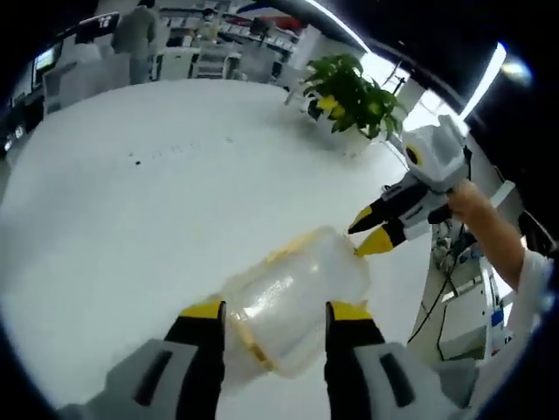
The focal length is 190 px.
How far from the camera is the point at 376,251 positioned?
19.0 centimetres

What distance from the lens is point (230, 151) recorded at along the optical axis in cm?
37.0

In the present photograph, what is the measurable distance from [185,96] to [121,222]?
0.521 meters

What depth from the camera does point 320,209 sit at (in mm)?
366

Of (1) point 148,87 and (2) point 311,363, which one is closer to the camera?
(2) point 311,363

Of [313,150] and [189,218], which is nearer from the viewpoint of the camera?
[189,218]

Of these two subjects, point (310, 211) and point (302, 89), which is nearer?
point (310, 211)

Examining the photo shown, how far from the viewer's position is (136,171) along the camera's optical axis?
251 millimetres

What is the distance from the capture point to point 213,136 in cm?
38.5

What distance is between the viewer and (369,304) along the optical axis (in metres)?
0.271

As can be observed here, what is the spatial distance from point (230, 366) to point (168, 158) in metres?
0.347

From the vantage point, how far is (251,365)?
0.529 feet

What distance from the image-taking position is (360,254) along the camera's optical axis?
7.94 inches

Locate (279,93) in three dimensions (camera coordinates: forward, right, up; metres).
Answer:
(0.868, 0.022, 0.695)

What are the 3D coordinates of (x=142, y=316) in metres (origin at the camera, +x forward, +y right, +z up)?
(0.146, -0.152, -0.113)

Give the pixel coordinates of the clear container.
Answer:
(293, 307)

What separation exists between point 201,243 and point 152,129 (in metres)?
0.321

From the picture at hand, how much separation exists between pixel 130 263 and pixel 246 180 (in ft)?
0.796
